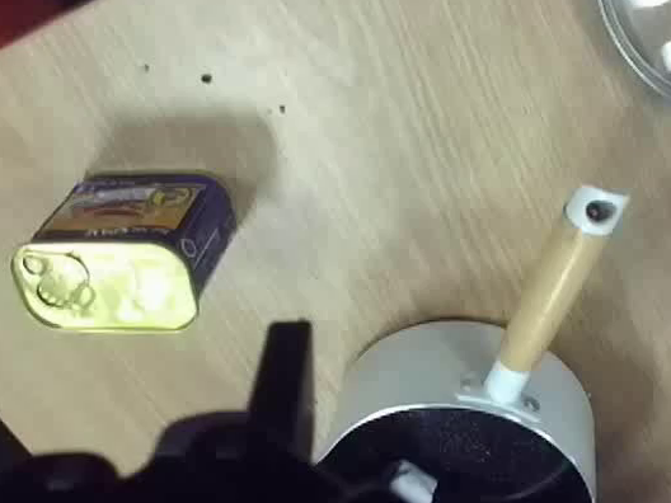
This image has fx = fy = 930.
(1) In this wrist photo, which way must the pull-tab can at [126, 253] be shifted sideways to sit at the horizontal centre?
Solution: Right
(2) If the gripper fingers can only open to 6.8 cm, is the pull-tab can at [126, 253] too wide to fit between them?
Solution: Yes
